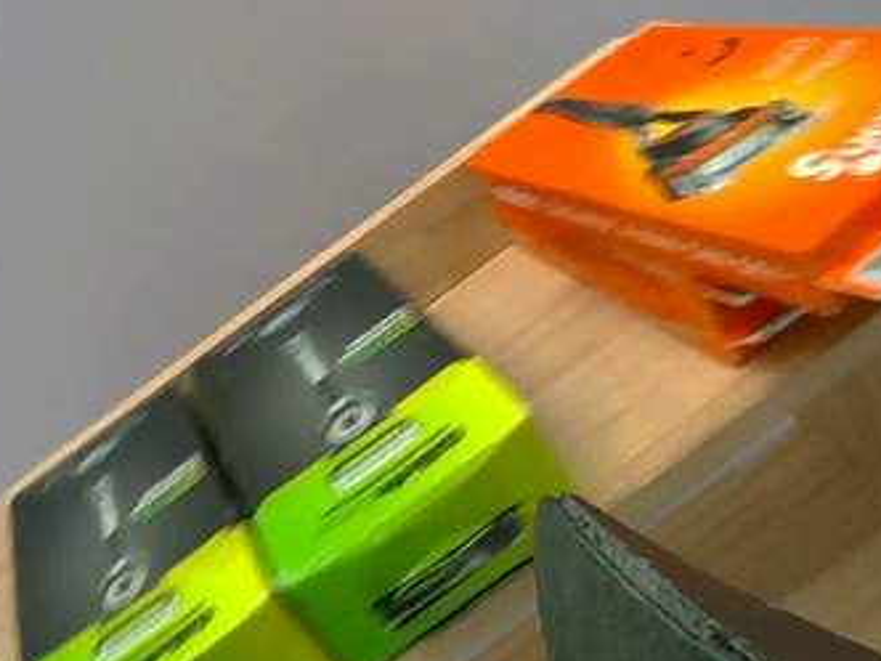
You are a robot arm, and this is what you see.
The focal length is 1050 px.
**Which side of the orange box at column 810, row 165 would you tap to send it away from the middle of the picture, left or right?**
Left

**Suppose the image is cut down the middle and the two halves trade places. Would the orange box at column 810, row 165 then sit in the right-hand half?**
No

